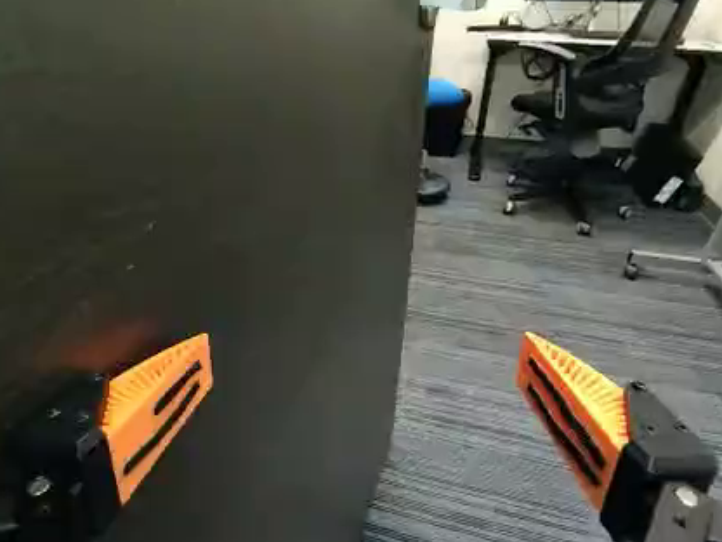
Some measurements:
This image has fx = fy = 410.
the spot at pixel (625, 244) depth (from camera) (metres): 1.93
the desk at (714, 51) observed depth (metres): 1.97
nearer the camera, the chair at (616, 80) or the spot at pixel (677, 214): chair at (616, 80)
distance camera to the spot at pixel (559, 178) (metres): 2.38
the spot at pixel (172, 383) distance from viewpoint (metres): 0.16
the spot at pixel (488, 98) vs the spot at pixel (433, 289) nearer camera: spot at pixel (433, 289)
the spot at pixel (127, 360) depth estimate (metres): 0.17
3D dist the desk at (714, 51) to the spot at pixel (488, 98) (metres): 1.10
